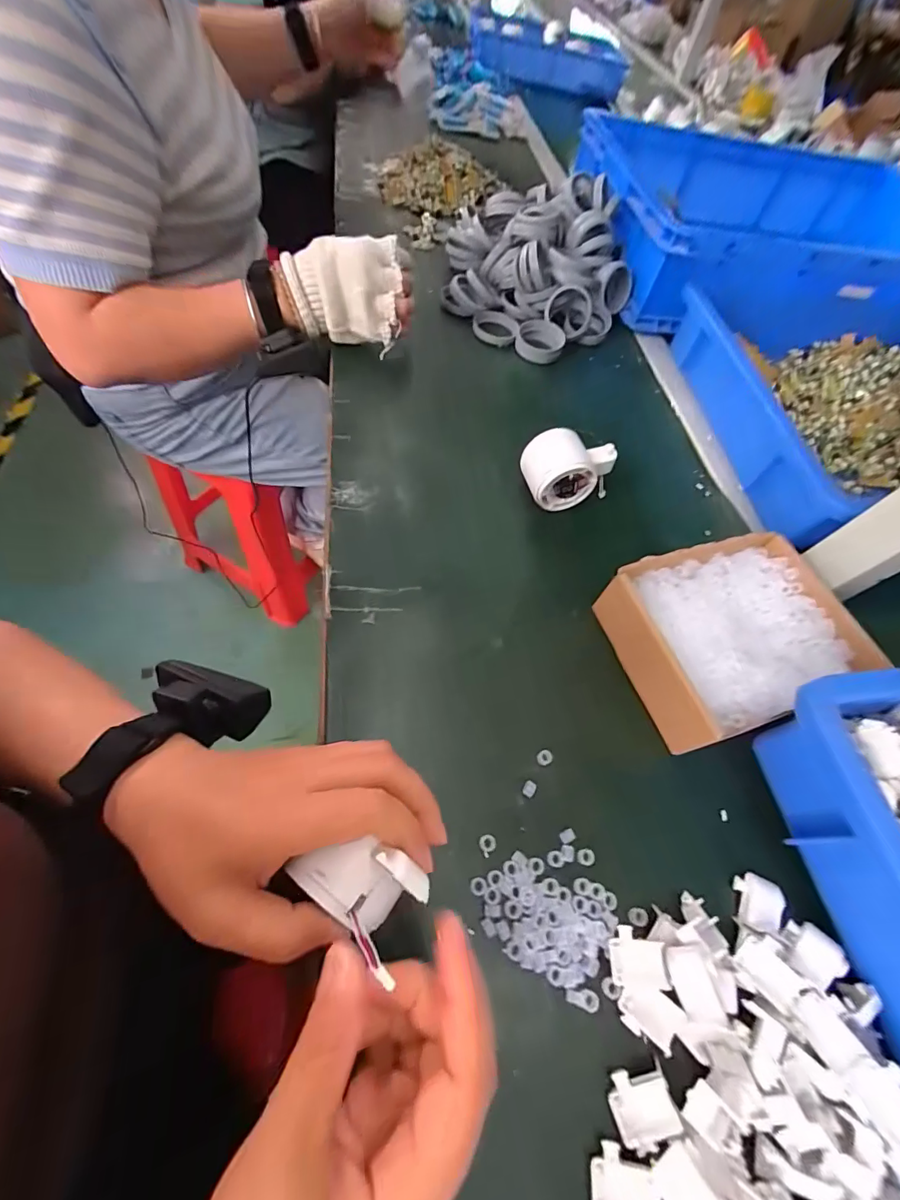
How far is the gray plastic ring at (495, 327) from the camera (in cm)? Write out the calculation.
Edge pixels: (471, 326), (519, 326)
Real size ≈ 6.1 cm
Apparent size = 519 - 471 = 48 px
Focal length ≈ 440 px
Distance from the camera = focal length * real size / apparent size = 440 * 6.1 / 48 = 55.9 cm
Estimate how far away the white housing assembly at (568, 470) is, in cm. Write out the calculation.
Edge pixels: (519, 460), (616, 460)
Real size ≈ 9.1 cm
Apparent size = 616 - 519 = 97 px
Distance from the camera = focal length * real size / apparent size = 440 * 9.1 / 97 = 41.3 cm
